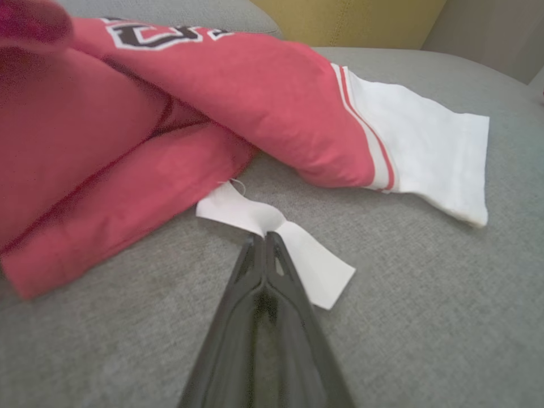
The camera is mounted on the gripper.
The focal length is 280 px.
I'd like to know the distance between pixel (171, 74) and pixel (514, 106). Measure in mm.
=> Roughly 362 millimetres
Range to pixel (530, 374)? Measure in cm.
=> Roughly 9.6 centimetres
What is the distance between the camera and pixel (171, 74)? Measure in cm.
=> Roughly 9.6 centimetres
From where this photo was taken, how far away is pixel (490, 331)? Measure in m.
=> Roughly 0.103 metres
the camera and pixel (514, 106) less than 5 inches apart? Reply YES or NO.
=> NO
